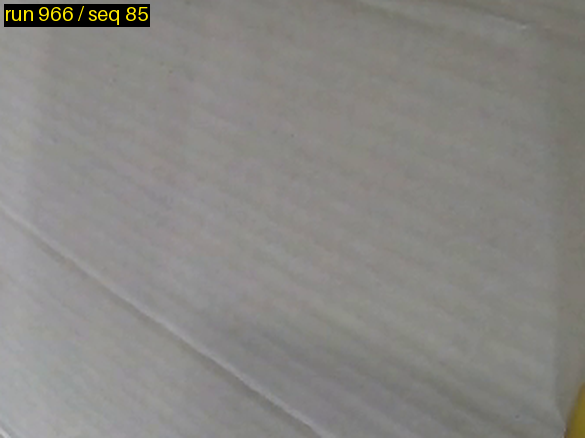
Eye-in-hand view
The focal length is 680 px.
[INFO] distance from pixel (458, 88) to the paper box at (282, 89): 0.030 m
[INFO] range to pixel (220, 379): 0.131 m
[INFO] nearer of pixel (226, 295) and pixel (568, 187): pixel (568, 187)
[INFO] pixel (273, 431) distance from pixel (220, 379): 0.014 m
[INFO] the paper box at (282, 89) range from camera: 0.116 m
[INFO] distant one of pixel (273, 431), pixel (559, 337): pixel (273, 431)
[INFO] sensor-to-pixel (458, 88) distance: 0.102 m
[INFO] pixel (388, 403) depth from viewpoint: 0.114 m
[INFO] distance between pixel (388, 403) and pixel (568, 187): 0.044 m
